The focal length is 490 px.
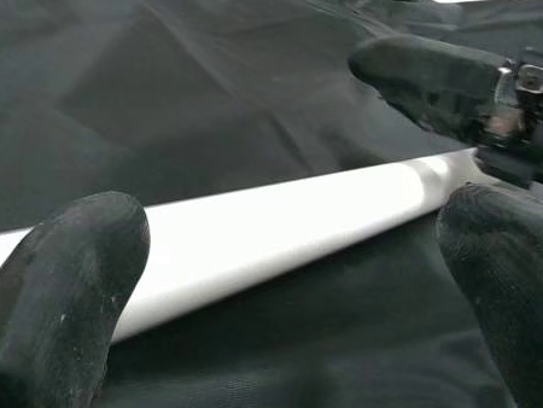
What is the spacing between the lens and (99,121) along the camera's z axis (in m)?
0.22

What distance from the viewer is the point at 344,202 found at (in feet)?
0.61

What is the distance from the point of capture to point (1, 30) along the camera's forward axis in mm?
272

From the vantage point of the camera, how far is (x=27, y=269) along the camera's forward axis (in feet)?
0.21

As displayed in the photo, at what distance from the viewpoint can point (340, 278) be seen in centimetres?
18.8

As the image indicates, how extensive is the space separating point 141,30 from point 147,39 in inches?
0.54

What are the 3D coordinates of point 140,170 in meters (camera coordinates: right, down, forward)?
(-0.054, -0.014, 0.202)

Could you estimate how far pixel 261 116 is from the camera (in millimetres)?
280

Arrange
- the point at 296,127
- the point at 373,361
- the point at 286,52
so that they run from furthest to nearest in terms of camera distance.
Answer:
the point at 286,52 > the point at 296,127 > the point at 373,361

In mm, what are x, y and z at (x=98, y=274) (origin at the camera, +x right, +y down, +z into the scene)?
(-26, 11, 75)

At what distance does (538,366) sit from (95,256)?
0.220 feet

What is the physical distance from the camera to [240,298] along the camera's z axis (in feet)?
0.54

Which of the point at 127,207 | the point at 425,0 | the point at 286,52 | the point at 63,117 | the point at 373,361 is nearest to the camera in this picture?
the point at 127,207

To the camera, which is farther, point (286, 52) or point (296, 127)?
point (286, 52)

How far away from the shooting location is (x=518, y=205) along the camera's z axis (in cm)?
8.0

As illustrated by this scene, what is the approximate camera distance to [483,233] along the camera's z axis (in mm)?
86

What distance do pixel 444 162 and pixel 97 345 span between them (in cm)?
19.5

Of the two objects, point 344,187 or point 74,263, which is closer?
point 74,263

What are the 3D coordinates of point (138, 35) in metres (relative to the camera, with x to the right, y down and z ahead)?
(-0.090, -0.114, 0.324)

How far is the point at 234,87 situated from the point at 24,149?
14.3 cm

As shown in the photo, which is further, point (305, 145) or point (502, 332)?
point (305, 145)

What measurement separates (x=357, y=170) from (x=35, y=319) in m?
0.16

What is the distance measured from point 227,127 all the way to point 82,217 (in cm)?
18.3
